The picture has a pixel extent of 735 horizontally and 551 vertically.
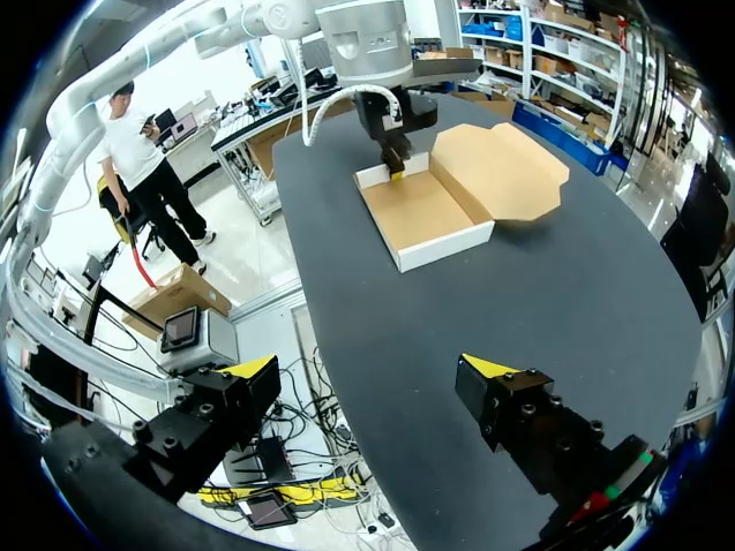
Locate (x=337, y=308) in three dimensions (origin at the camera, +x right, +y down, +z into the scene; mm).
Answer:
(-38, 42, 305)

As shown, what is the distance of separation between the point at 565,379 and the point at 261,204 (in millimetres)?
1797

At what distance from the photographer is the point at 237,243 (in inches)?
64.50

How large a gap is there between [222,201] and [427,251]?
2.512 metres

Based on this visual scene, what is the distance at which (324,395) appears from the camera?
36.08 inches

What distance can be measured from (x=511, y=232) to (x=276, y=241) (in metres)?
1.494

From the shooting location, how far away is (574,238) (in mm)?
287

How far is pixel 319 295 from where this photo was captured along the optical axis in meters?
0.320

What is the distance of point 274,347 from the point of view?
3.349 ft

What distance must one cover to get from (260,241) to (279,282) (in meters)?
0.451

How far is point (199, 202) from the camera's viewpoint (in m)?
2.291

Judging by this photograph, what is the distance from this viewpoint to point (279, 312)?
1126 millimetres

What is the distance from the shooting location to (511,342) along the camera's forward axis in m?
0.234

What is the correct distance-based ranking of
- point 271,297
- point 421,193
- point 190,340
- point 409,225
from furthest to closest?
point 271,297
point 190,340
point 421,193
point 409,225

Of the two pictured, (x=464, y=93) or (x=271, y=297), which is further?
(x=464, y=93)

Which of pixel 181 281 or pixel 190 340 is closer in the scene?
pixel 190 340

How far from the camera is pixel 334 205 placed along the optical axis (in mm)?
420

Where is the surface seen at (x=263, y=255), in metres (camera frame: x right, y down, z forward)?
(-0.685, -0.133, 1.499)

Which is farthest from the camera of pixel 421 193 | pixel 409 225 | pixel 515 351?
pixel 421 193

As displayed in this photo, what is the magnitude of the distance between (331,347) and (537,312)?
25.6cm

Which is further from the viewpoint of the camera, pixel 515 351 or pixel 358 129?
pixel 358 129

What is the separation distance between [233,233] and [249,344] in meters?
1.075

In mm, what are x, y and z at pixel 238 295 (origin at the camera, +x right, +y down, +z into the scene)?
(-801, 124, 1353)
